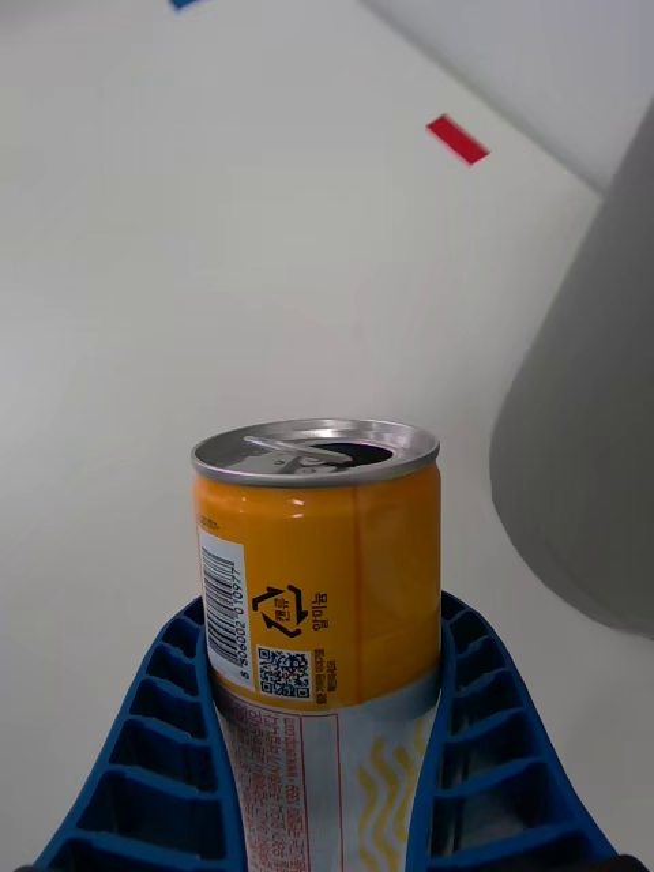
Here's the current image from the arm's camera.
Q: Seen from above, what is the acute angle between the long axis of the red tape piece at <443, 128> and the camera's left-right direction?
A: About 52°.
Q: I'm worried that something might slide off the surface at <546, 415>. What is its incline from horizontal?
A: About 0°.
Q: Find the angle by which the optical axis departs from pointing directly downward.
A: About 21°.
